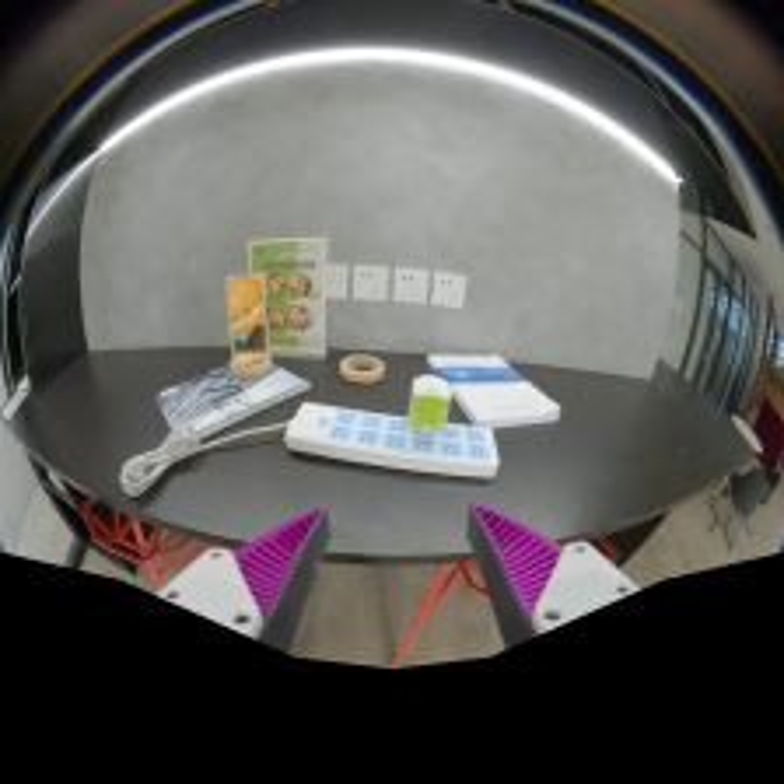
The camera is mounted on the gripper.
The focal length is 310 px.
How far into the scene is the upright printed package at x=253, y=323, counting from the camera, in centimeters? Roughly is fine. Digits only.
61
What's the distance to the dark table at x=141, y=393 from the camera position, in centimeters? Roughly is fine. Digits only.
55
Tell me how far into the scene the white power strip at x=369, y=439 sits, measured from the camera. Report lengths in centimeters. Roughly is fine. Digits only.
45
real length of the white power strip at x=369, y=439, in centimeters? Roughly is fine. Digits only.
32
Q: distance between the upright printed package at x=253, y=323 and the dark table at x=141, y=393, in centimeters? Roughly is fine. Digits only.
35
